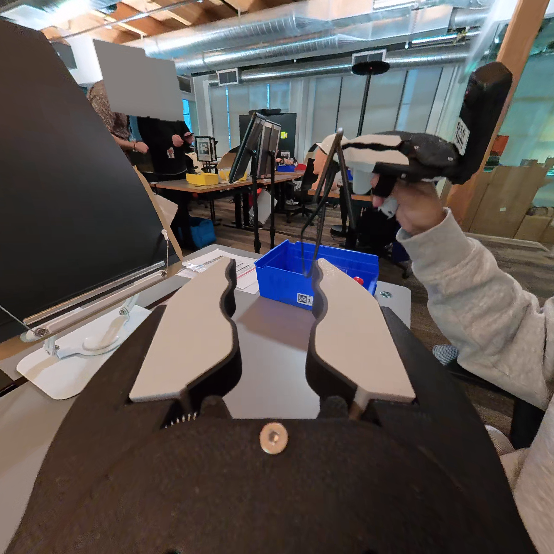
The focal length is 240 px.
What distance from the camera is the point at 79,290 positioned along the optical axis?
354 millimetres

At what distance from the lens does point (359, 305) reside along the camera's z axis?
0.092m

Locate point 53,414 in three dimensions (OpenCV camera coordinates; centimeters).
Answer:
(-33.0, 20.6, 35.3)

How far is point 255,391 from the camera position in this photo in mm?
391

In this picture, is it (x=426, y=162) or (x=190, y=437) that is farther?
(x=426, y=162)

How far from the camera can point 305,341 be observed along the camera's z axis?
0.497 m

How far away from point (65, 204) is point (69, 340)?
0.931 ft

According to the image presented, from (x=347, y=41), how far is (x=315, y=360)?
593.2cm

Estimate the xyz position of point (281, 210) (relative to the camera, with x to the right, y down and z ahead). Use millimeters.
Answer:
(102, -1259, 4512)

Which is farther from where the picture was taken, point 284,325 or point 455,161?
point 284,325

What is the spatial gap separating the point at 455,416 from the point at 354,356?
0.087 feet

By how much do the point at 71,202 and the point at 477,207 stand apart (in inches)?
183.61

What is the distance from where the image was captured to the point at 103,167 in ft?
1.366

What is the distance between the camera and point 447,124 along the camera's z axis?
196.00 inches

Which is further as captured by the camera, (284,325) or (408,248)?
(284,325)

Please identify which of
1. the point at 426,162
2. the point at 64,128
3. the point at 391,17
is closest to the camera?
the point at 426,162

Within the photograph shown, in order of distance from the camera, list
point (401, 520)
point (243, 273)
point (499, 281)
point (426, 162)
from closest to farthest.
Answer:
point (401, 520)
point (426, 162)
point (499, 281)
point (243, 273)

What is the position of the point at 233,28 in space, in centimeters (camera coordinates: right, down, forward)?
(-74.2, -430.0, 412.5)

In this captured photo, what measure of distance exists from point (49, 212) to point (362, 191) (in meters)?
0.452

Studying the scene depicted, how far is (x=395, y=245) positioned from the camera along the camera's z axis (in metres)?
2.040

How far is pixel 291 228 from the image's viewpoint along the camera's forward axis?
3.697 meters

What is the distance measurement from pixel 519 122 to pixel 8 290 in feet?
22.018

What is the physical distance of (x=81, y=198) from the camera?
38.0cm
